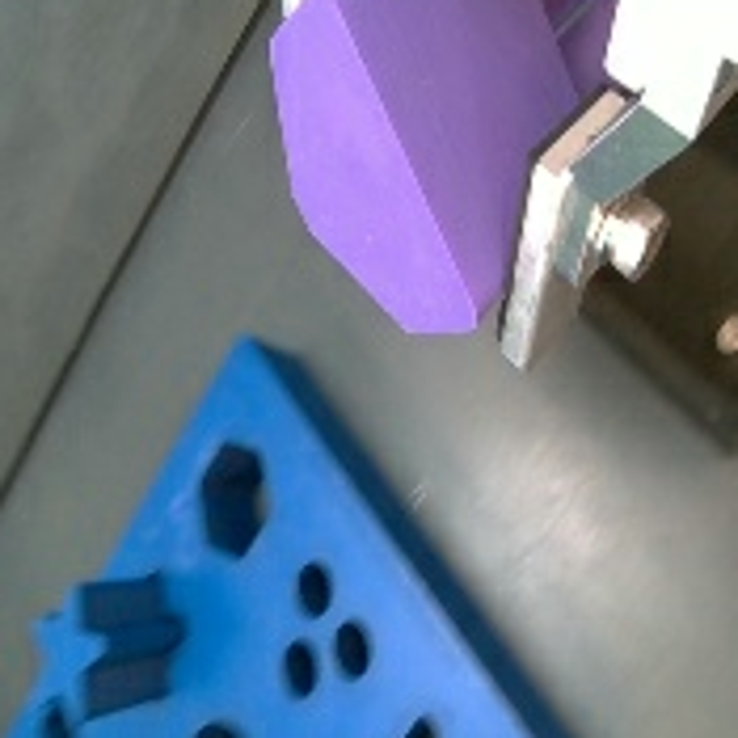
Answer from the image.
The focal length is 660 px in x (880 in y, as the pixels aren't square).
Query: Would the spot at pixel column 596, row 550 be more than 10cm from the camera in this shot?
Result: Yes.
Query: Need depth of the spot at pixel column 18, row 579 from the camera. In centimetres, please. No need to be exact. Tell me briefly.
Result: Somewhere near 45cm.
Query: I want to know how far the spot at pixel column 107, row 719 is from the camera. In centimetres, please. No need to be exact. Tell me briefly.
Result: That's 34cm.
